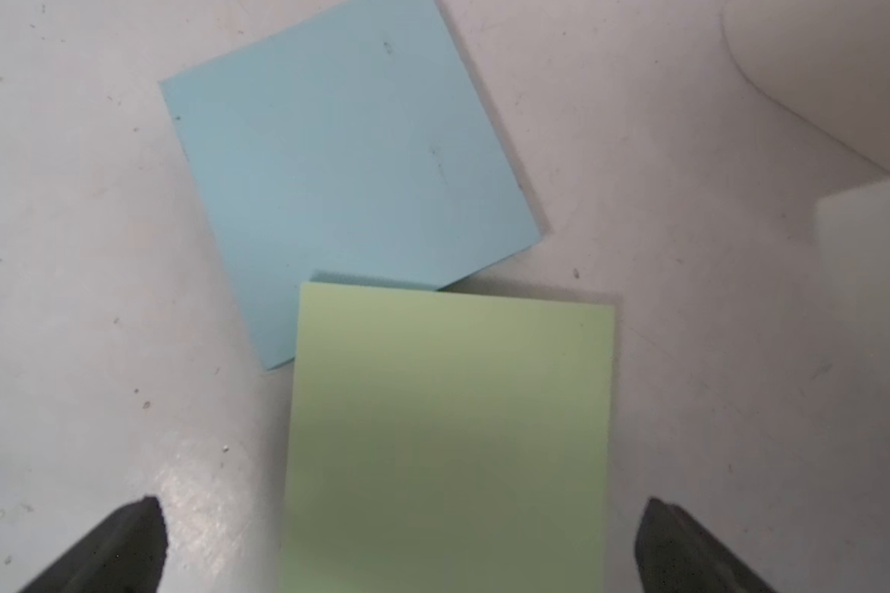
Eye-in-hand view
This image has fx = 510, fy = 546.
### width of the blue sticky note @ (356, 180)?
about 0.075 meters

